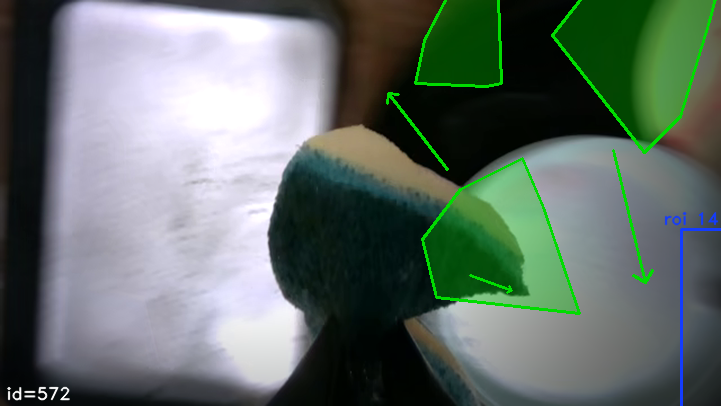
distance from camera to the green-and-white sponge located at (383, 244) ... 94 mm
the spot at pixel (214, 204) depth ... 241 mm
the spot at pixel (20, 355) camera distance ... 238 mm
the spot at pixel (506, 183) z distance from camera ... 236 mm
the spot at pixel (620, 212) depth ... 234 mm
